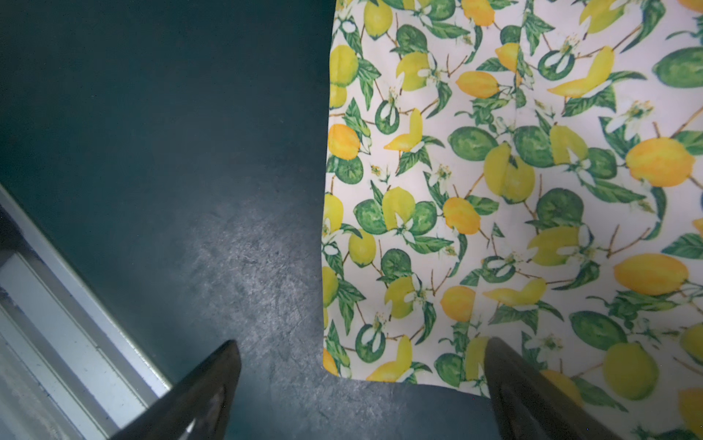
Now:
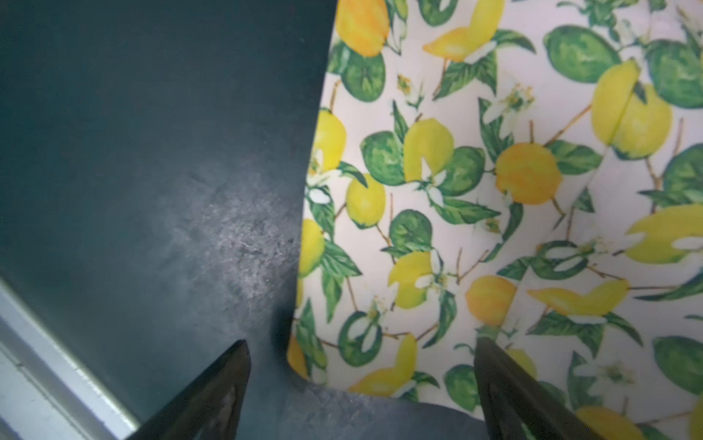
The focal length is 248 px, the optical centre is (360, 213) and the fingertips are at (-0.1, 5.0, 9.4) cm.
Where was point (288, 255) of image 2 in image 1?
[275, 263]
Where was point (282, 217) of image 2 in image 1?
[270, 237]
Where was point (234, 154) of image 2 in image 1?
[238, 197]
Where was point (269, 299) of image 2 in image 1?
[262, 294]
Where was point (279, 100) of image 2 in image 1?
[267, 160]
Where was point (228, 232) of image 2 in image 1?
[235, 249]
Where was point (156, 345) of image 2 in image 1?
[187, 330]
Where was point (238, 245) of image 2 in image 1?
[242, 257]
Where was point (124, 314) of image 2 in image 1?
[166, 309]
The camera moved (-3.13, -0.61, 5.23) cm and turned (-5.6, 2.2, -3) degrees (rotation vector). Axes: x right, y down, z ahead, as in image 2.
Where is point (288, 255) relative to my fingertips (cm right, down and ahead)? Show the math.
Same point in image 1: (275, 263)
Lens distortion: small
Corrected for the turn = (275, 263) rotated by (5.6, -2.2, 3) degrees = (264, 234)
Shift in x = 264 - 288 = -24 px
Pixels from centre = 264 - 360 = -96 px
Depth = (focal length * move right - pixels from centre * move ahead) / shift = (248 * (-3.13) - (-96) * 5.23) / (-24) = (-776.24 - (-502.08)) / (-24) = -274.16 / (-24) = 11.4 cm
Right of the camera = (x - centre x) * depth / focal length = (288 - 360) * 11.4 / 248 = -3.3 cm
Down from the camera = (y - centre y) * depth / focal length = (255 - 213) * 11.4 / 248 = 1.9 cm
From the fingertips = (right, down, depth) - fingertips = (-3.3, 1.9, 11.4) - (-0.1, 5.0, 9.4) = (-3.2, -3.1, 2.0) cm
Between the fingers? no
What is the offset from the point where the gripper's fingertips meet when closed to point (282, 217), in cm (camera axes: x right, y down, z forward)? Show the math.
Same point in image 1: (270, 237)
Lens distortion: small
Corrected for the turn = (270, 237) rotated by (5.6, -2.2, 3) degrees = (259, 208)
Shift in x = 259 - 282 = -23 px
Pixels from centre = 259 - 360 = -101 px
Depth = (focal length * move right - pixels from centre * move ahead) / shift = (248 * (-3.13) - (-101) * 5.23) / (-23) = (-776.24 - (-528.23)) / (-23) = -248.01 / (-23) = 10.8 cm
Right of the camera = (x - centre x) * depth / focal length = (282 - 360) * 10.8 / 248 = -3.4 cm
Down from the camera = (y - centre y) * depth / focal length = (217 - 213) * 10.8 / 248 = 0.2 cm
From the fingertips = (right, down, depth) - fingertips = (-3.4, 0.2, 10.8) - (-0.1, 5.0, 9.4) = (-3.3, -4.8, 1.4) cm
Between the fingers? no
